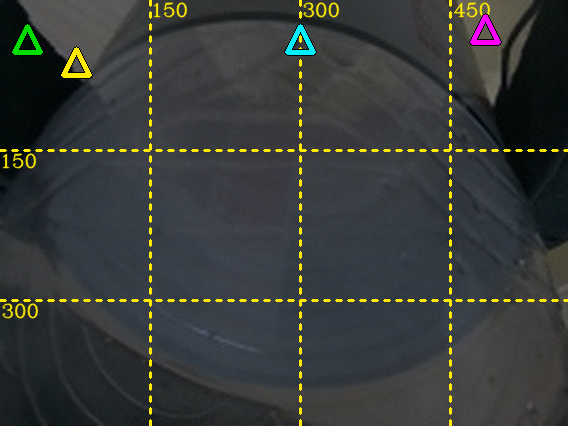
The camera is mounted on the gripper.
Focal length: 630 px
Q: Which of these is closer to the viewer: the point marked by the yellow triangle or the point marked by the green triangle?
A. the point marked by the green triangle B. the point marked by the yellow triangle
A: A.
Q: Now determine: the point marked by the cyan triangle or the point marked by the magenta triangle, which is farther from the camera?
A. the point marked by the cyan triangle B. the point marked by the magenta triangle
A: B.
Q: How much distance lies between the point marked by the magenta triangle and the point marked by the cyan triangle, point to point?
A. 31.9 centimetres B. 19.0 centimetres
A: A.
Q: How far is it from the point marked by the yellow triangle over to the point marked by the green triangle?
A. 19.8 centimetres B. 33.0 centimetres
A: B.
